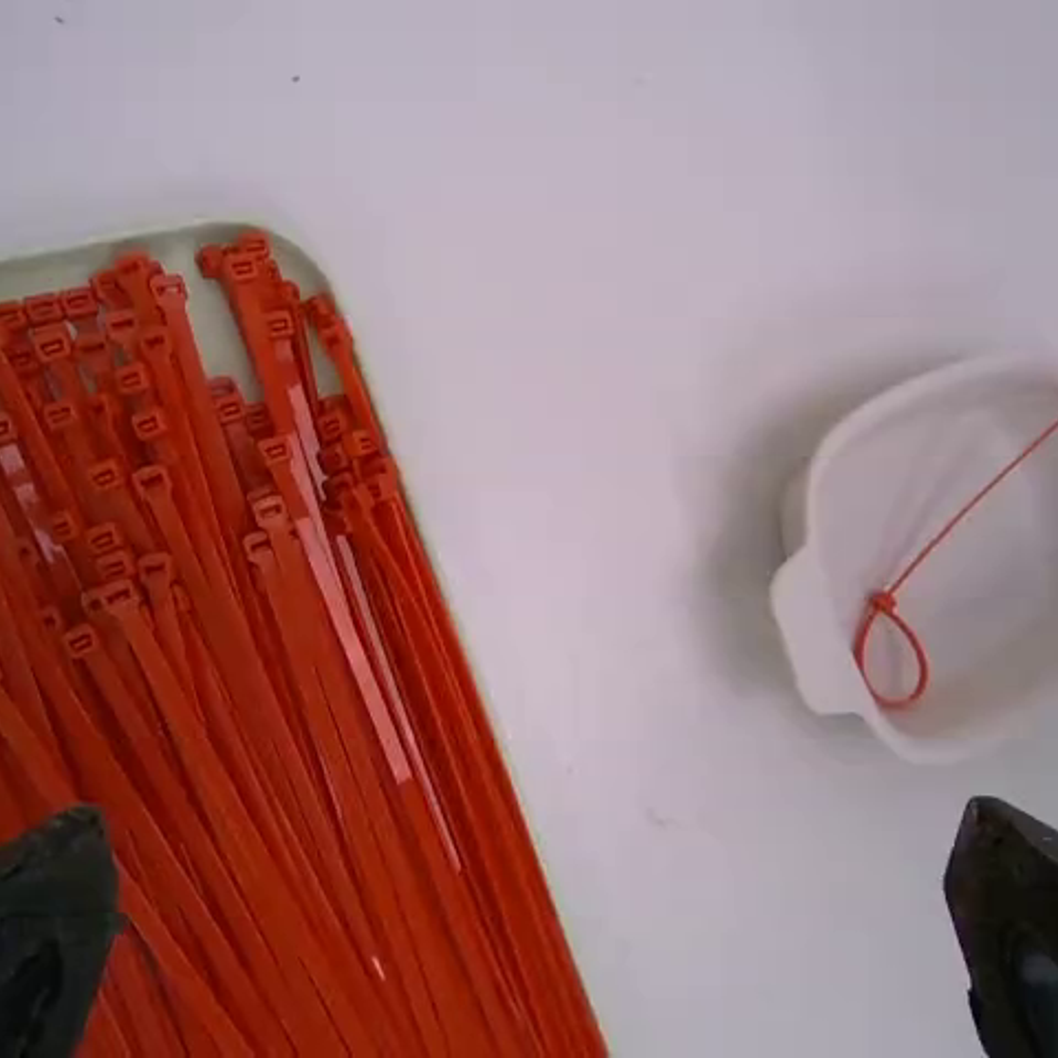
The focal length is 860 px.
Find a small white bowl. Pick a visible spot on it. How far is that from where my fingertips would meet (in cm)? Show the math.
Where the fingertips would meet: at (534, 849), depth ≈ 9.5 cm
Small white bowl: at (1028, 600), depth ≈ 40.7 cm
Ahead = object depth - fingertip depth = 40.7 - 9.5 = 31.2 cm
Right of the fingertips ≈ 23.7 cm
Down from the fingertips ≈ -0.4 cm
Distance = √(ahead² + right² + down²) = √(31.2² + 23.7² + (-0.4)²) = 39.2 cm
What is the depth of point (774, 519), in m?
0.356
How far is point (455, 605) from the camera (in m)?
0.296
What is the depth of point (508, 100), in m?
0.322
